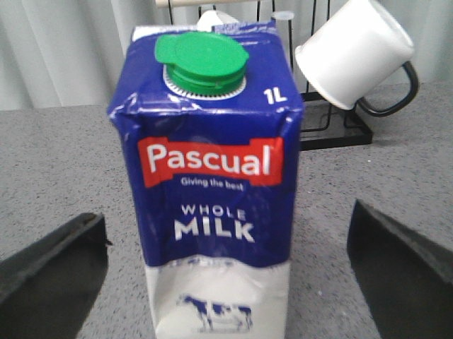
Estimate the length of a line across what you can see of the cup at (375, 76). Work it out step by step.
True size ≈ 11.9 cm
Opposite edges: (326, 22), (403, 107)
Apparent size = √((403 − 326)² + (107 − 22)²) = 115 px
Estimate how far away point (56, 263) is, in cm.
7.3
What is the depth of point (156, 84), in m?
0.13
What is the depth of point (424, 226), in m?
0.32
